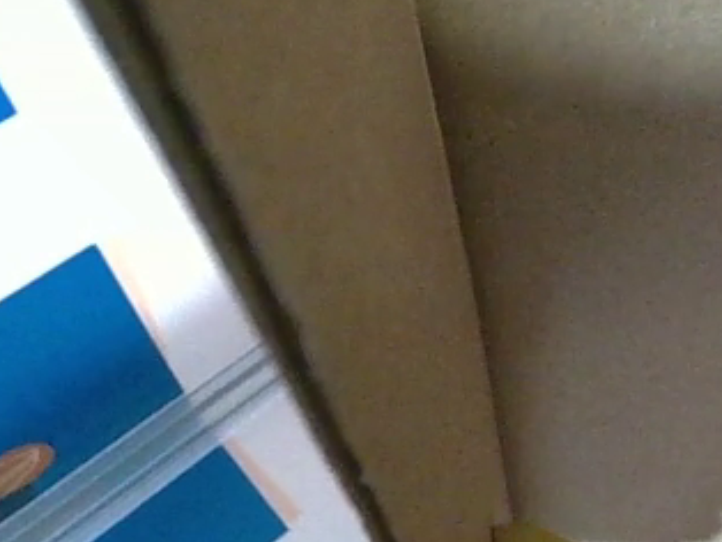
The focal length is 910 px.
**Question:** Looking at this photo, is the spot at (17, 536) or the spot at (12, 65) farther from where the picture was taken?
**Answer:** The spot at (17, 536)

**Question:** How far away does the spot at (640, 513) sit from the point where this was shot?
**Answer:** 14.3cm

**Question:** Can you tell how much farther the camera is from the spot at (173, 499) than from the spot at (72, 299)?
**Answer:** 17.9cm

**Question:** In terms of depth, which comes first from the camera: the spot at (1, 533) or the spot at (520, 223)?
**Answer:** The spot at (520, 223)

**Question:** Using depth, how far is the spot at (173, 499) from the spot at (17, 536)?
**Answer:** 12.0cm

